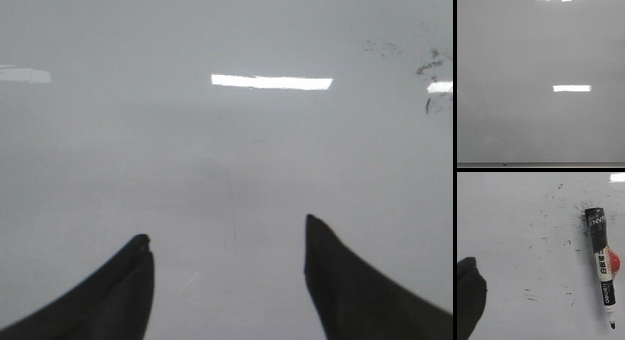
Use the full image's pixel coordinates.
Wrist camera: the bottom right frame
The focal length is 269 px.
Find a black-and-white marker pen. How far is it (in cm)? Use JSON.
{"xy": [602, 263], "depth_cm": 29.9}
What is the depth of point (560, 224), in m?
0.322
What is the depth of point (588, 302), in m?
0.327
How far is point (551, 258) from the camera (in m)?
0.326
